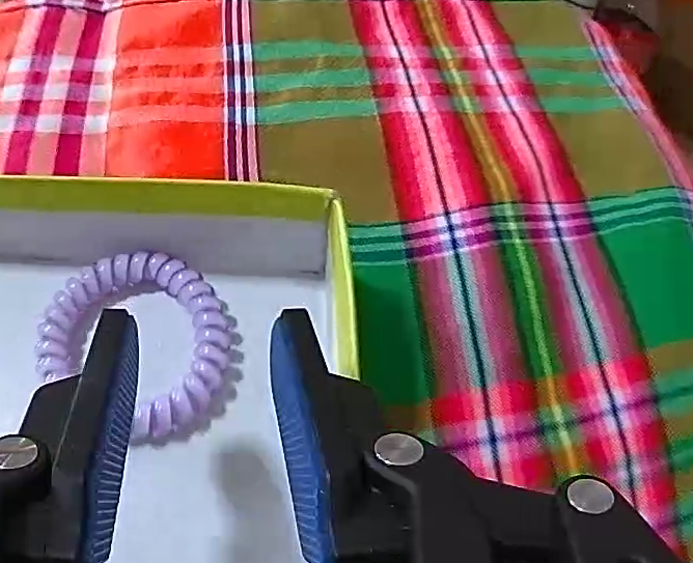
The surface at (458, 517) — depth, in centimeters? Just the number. 8
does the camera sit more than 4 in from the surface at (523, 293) yes
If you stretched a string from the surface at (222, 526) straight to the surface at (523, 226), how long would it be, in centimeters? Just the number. 12
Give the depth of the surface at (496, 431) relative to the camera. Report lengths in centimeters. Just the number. 16
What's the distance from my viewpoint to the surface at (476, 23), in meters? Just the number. 0.26
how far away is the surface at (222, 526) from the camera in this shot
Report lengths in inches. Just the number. 6
